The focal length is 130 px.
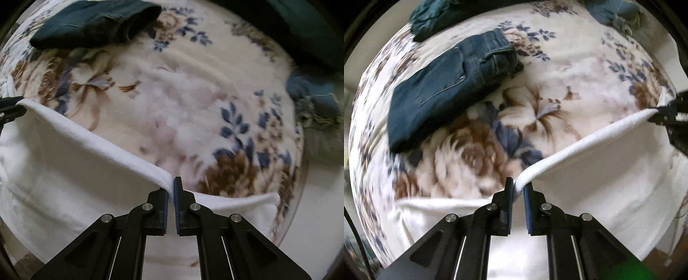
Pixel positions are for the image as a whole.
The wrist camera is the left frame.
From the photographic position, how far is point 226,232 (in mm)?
58

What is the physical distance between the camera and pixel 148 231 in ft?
0.197
